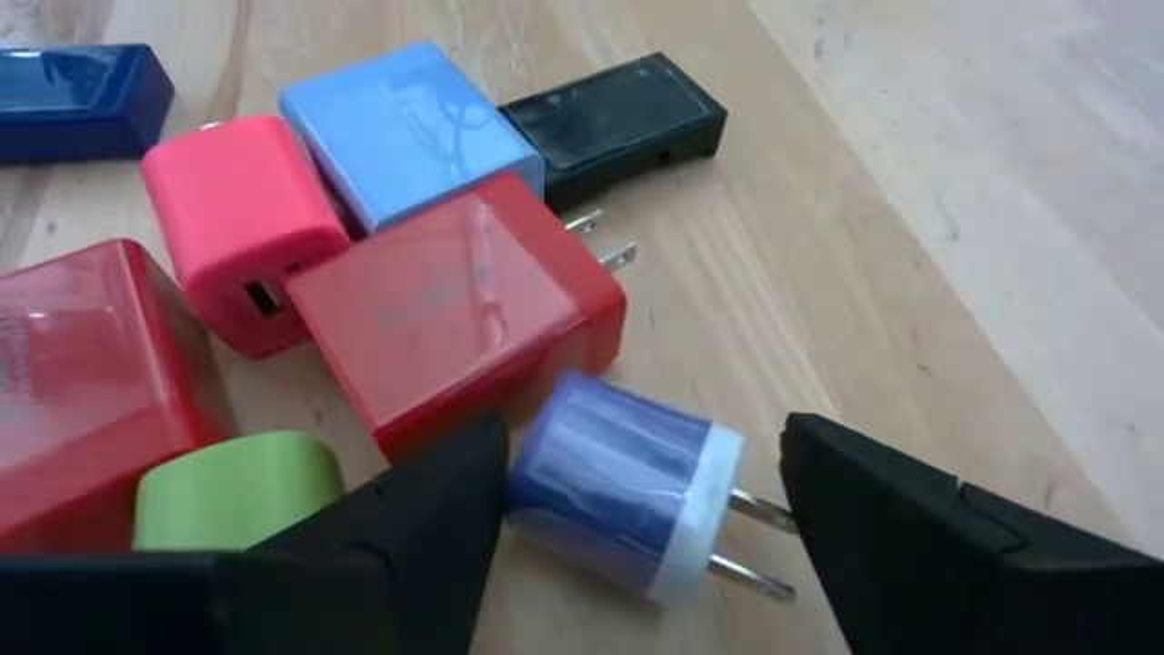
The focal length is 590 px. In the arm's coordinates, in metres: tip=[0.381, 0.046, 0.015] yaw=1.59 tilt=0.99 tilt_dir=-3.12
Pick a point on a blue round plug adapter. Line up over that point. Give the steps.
Blue round plug adapter: at (621, 483)
Where the gripper would land: (641, 432)
Offset right in the picture ≈ -0.005 m
Offset up in the picture ≈ -0.015 m
Picture right, in the arm's axes = (cos(yaw), sin(yaw)) = (cos(1.59), sin(1.59)) = (-0.019, 1.000)
Picture up, in the arm's axes = (-sin(yaw), cos(yaw)) = (-1.000, -0.019)
Move = offset right × picture right + offset up × picture up = -0.005 × (-0.019, 1.000) + (-0.015) × (-1.000, -0.019) = (0.015, -0.005) m
Target = tip + move = (0.381, 0.046) + (0.015, -0.005) = (0.396, 0.041) m
Length of the move = √(0.015² + (-0.005)²) = 0.016 m
Lined up already (within 0.02 m)? 0.016 < 0.02, so yes
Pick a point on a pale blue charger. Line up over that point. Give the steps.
Pale blue charger: at (410, 133)
Where the gripper would land: (641, 432)
Offset right in the picture ≈ -0.052 m
Offset up in the picture ≈ 0.070 m
Picture right, in the arm's axes = (cos(yaw), sin(yaw)) = (cos(1.59), sin(1.59)) = (-0.019, 1.000)
Picture up, in the arm's axes = (-sin(yaw), cos(yaw)) = (-1.000, -0.019)
Move = offset right × picture right + offset up × picture up = -0.052 × (-0.019, 1.000) + 0.070 × (-1.000, -0.019) = (-0.069, -0.053) m
Target = tip + move = (0.381, 0.046) + (-0.069, -0.053) = (0.312, -0.007) m
Length of the move = √((-0.069)² + (-0.053)²) = 0.087 m
Lined up already (within 0.02 m)? 0.087 ≥ 0.02, so no
